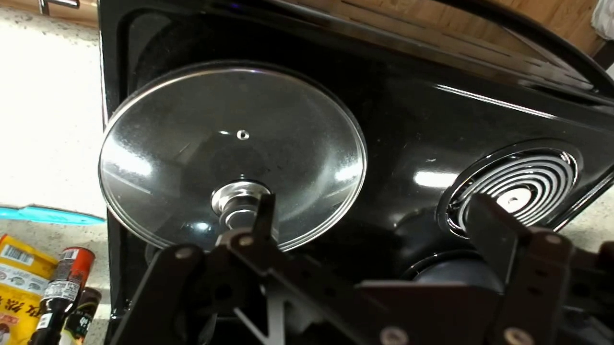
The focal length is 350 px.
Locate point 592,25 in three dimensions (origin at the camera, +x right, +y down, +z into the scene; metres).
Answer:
(1.201, -0.631, 1.496)

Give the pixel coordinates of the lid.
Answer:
[292,148]

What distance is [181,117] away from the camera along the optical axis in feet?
0.980

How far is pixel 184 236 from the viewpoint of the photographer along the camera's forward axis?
0.425m

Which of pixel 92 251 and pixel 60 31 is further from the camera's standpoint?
pixel 92 251

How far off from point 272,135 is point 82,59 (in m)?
0.232

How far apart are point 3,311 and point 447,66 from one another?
67.0cm

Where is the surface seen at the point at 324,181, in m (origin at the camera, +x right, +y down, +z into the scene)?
(0.018, 0.009, 0.409)

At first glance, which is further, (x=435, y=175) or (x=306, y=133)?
(x=435, y=175)

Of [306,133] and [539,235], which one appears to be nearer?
[539,235]

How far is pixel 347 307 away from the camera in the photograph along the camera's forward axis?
79 mm

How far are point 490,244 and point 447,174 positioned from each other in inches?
16.09

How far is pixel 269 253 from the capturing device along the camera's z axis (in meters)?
0.108

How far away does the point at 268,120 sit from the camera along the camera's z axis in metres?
0.321

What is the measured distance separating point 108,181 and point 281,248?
219 millimetres

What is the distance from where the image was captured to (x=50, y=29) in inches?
14.10

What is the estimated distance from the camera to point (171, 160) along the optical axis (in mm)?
328

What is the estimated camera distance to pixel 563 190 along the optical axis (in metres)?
0.570
